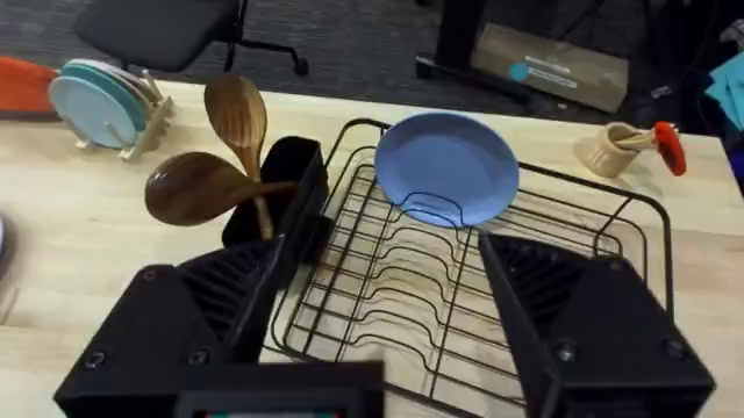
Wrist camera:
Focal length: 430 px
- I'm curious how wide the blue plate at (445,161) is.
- 6.8 inches
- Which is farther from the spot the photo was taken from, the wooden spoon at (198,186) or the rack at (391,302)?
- The rack
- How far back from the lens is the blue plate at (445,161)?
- 20.8 inches
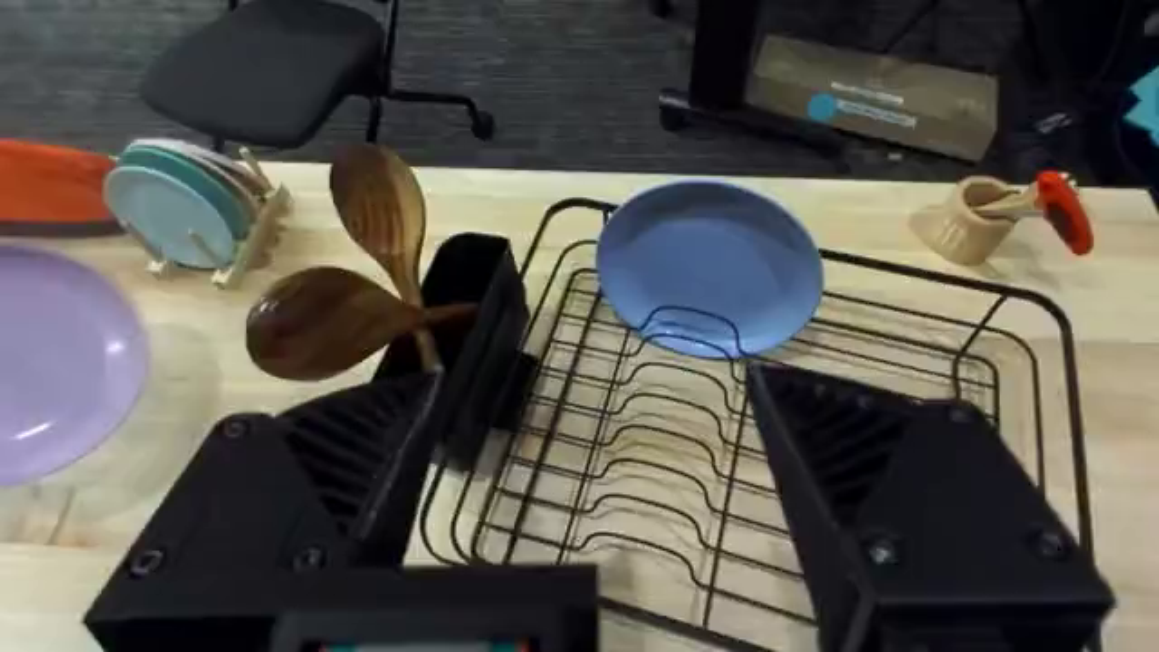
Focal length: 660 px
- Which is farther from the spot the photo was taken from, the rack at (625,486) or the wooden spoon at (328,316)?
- The rack
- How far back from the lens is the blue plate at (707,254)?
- 20.8 inches
